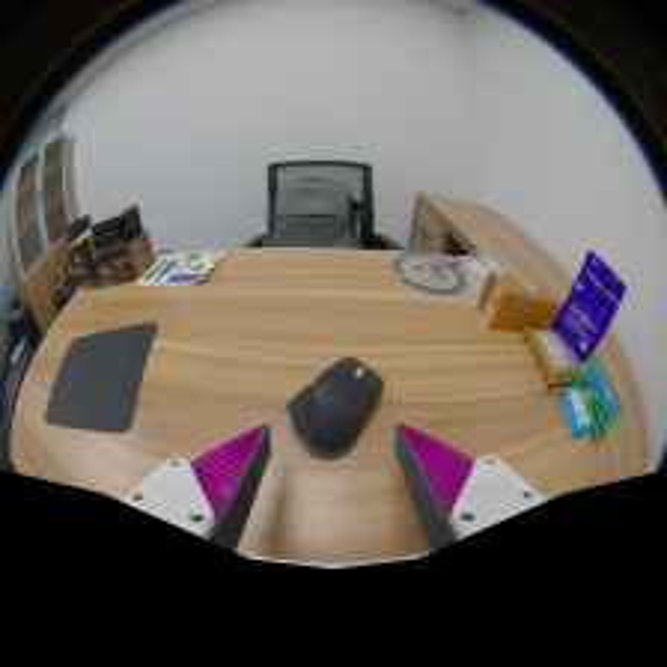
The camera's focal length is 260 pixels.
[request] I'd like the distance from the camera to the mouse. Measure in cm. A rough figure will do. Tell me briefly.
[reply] 23 cm, roughly.
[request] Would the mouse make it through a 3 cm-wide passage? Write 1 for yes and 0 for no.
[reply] 0
